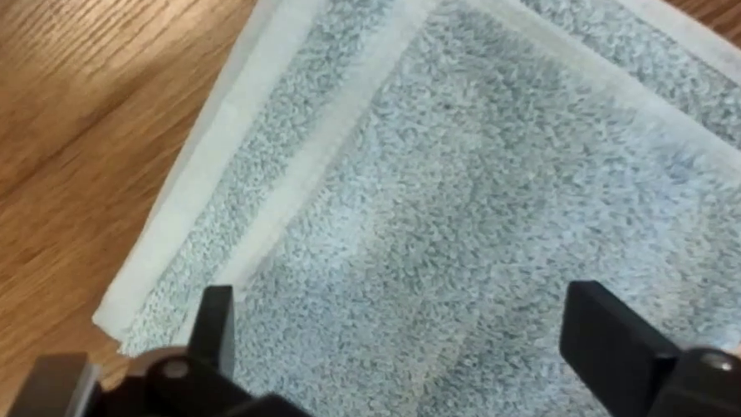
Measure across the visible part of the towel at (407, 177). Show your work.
Actual span ≈ 19.0 cm
Edge pixels: (219, 79), (732, 346)
Apparent span = √((732 - 219)² + (346 - 79)²) = 578 px
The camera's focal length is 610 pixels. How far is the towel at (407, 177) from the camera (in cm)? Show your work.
Depth = focal length × actual span / apparent span = 610 × 19.0 / 578 = 20.1 cm
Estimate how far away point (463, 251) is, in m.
0.201
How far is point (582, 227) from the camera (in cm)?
19.5
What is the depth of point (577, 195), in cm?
19.2
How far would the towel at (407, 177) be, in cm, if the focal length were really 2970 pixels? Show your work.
Depth = focal length × actual span / apparent span = 2970 × 19.0 / 578 = 97.6 cm
